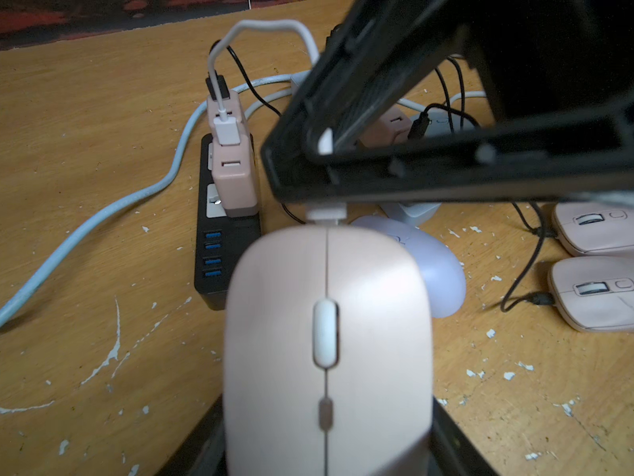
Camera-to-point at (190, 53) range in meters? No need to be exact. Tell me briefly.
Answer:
Looks like 0.38 metres.
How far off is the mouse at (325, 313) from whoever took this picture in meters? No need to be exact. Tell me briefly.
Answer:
0.07 metres.
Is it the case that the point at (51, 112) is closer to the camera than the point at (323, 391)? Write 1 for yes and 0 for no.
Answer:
0
